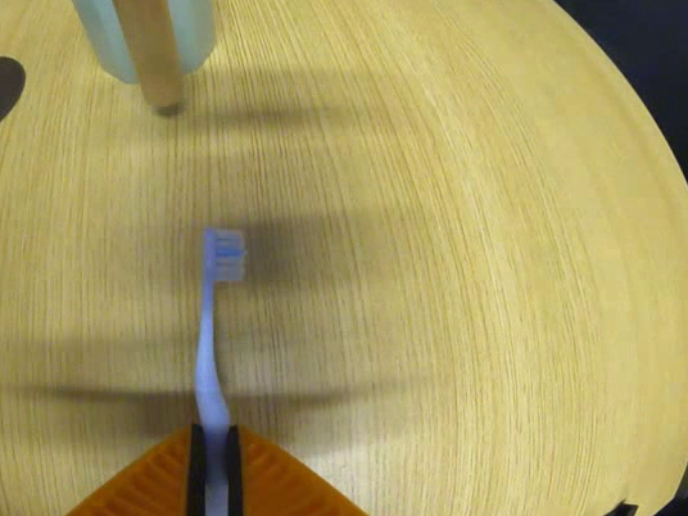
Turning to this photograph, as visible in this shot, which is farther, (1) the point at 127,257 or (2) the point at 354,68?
(2) the point at 354,68

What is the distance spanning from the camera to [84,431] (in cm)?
13.2

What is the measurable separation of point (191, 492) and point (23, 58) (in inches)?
11.86

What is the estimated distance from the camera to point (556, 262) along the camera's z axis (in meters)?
0.22

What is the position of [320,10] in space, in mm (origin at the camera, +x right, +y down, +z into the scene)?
(-1, -200, 249)

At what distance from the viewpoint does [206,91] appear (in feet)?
0.66

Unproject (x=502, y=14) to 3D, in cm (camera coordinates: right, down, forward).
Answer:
(18.0, -25.5, 31.4)

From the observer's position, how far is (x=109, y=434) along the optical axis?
135mm

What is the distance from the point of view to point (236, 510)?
0.08m

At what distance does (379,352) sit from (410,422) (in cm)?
4.0

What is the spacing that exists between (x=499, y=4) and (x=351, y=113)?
0.28m

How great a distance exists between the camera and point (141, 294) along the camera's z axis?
15.8 centimetres

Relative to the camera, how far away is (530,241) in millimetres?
219

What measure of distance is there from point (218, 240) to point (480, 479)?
18.4cm

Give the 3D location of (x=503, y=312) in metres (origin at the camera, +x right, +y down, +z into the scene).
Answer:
(0.084, 0.030, 0.200)

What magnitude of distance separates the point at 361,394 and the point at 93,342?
11.8 cm

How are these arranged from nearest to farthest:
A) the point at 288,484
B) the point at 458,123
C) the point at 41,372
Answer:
the point at 288,484 < the point at 41,372 < the point at 458,123

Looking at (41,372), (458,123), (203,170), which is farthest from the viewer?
(458,123)

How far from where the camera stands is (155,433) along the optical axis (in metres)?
0.14

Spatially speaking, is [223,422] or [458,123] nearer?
[223,422]

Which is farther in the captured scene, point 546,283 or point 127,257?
point 546,283

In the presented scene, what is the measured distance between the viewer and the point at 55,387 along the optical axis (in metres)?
0.13

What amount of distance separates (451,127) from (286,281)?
0.15 metres
